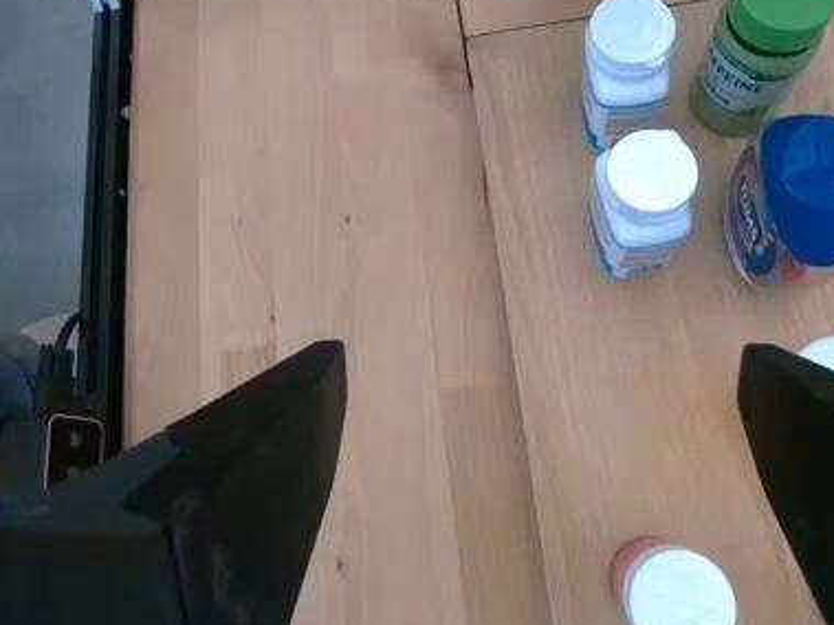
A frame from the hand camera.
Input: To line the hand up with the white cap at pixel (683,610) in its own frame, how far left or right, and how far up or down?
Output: right by 66 millimetres, down by 156 millimetres
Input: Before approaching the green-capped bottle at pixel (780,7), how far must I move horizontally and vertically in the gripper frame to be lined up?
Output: right by 125 millimetres, up by 48 millimetres
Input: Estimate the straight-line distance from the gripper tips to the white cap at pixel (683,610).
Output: 197 millimetres
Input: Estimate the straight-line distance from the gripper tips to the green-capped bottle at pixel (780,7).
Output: 272 millimetres
